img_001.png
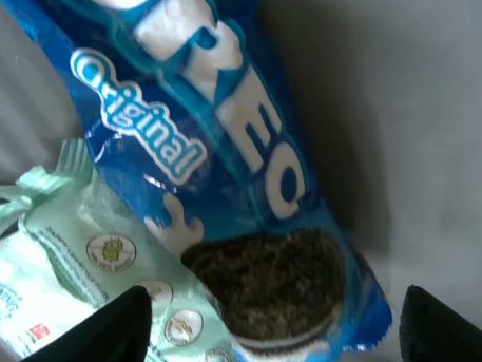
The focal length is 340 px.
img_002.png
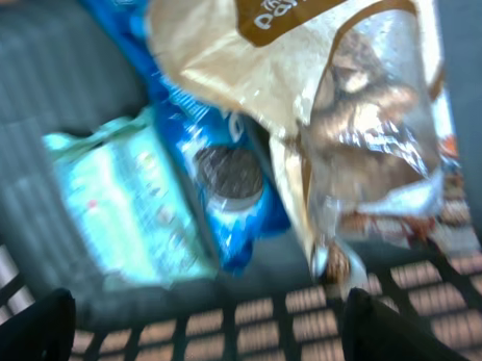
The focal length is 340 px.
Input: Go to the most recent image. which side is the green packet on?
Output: left
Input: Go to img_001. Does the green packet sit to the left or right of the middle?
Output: left
